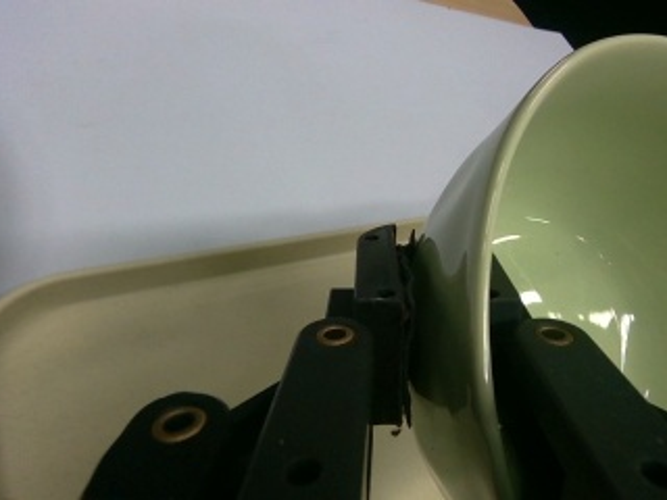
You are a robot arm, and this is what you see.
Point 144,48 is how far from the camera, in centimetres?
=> Approximately 24.5 cm.
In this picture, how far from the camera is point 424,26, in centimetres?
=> 38.8 cm, roughly.
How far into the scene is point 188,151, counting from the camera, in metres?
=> Looks like 0.223 m.
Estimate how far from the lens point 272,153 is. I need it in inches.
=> It's roughly 9.6 in from the lens.
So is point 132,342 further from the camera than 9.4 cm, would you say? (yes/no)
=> yes
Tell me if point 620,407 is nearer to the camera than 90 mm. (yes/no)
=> yes
